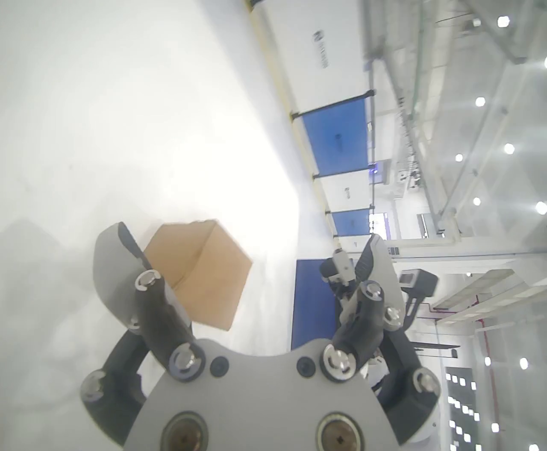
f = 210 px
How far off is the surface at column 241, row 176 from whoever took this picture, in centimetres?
Approx. 41.9 centimetres.
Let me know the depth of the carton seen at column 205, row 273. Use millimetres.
Approx. 183 millimetres.
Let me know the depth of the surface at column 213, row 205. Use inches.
Approx. 13.0 inches.
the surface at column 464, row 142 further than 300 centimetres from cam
Yes.
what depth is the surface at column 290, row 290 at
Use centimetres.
Approx. 62.6 centimetres.
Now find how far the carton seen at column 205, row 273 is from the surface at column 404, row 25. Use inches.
Approx. 227.7 inches.
